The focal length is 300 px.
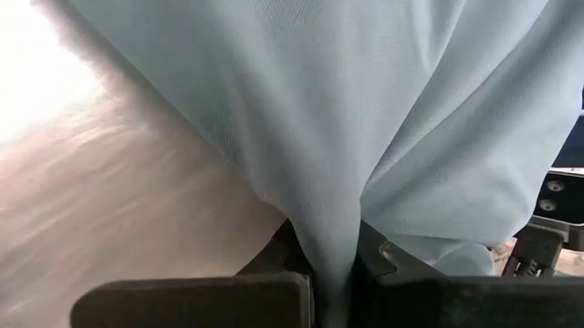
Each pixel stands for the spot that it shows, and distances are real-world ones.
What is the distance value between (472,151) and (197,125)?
0.401 feet

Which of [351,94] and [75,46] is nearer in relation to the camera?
[75,46]

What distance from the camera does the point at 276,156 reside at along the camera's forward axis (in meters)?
0.093

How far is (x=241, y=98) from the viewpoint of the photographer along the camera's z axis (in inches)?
3.56

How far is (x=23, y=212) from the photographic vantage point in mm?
61

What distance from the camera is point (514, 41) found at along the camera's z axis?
0.137 m

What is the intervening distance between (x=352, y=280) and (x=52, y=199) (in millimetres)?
71

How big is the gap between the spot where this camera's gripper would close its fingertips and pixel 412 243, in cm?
5.4

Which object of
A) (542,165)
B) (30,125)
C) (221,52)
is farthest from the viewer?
(542,165)

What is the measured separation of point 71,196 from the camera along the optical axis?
0.067 m

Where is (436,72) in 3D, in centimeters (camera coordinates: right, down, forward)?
(6.1, -4.1, 12.7)

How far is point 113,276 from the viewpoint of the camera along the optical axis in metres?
0.073

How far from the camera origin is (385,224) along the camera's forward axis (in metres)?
0.129

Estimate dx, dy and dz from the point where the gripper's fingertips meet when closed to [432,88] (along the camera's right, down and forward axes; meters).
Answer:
(0.049, -0.053, 0.017)

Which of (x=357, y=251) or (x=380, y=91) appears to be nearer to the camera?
(x=357, y=251)

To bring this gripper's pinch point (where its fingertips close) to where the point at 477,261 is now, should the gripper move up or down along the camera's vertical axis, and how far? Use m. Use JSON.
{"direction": "down", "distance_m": 0.029}

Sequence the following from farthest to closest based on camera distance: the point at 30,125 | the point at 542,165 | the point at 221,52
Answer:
the point at 542,165 > the point at 221,52 > the point at 30,125

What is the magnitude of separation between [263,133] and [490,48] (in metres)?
0.114

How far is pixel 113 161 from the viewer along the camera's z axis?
0.073m

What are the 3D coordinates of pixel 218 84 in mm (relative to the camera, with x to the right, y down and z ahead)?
(-23, -25, 89)

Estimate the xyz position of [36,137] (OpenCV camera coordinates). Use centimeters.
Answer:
(-5.4, -0.6, 6.1)

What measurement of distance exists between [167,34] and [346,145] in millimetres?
64

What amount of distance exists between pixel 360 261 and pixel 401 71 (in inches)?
3.23

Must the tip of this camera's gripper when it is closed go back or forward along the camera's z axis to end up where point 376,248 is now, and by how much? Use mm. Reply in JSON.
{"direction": "back", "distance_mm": 39}

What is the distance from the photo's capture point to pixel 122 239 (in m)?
0.075

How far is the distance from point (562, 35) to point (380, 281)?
167 mm

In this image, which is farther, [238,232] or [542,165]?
[542,165]
